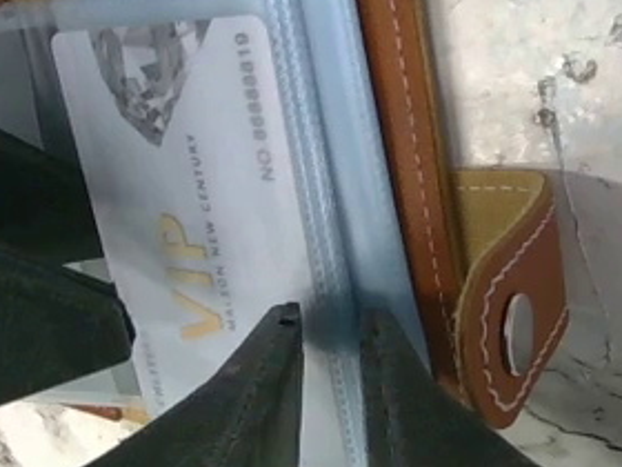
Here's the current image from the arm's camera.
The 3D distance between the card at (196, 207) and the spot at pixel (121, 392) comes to 5.8 cm.
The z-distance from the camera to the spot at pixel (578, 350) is 13.4 cm.
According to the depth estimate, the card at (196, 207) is 16.0 cm from the camera.
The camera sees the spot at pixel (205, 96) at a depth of 14.9 cm.
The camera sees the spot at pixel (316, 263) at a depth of 14.7 cm.
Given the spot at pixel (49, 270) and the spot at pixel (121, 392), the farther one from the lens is the spot at pixel (121, 392).
